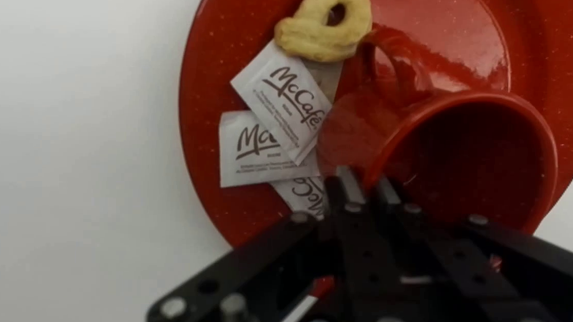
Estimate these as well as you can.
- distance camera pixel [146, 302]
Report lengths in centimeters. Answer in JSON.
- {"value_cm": 25.7}
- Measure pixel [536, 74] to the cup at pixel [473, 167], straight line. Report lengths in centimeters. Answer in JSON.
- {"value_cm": 8.6}
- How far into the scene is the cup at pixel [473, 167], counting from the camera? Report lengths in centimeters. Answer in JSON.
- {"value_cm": 20.2}
